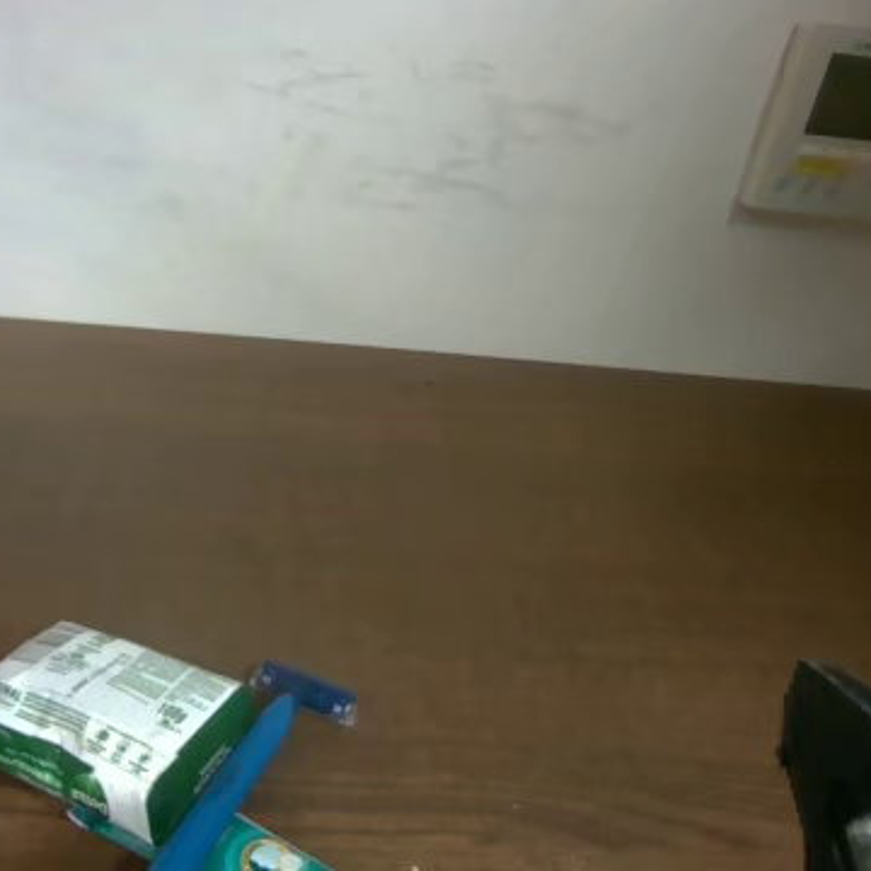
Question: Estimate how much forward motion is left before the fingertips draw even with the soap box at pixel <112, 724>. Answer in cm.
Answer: 11.4 cm

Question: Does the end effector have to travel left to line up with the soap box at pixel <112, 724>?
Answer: yes

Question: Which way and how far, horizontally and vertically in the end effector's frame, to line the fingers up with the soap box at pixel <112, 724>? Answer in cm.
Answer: 7.6 cm left; 11.6 cm down

